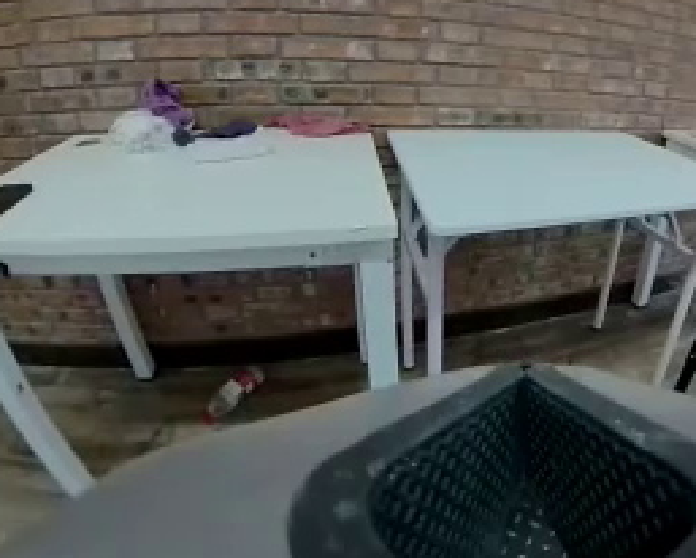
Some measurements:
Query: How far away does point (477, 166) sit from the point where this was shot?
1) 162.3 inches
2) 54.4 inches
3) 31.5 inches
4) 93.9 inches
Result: 3
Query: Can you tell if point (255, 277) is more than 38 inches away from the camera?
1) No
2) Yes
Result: 2
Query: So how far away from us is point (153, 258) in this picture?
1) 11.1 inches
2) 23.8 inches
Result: 2
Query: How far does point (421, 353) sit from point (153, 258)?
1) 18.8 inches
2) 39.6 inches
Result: 2
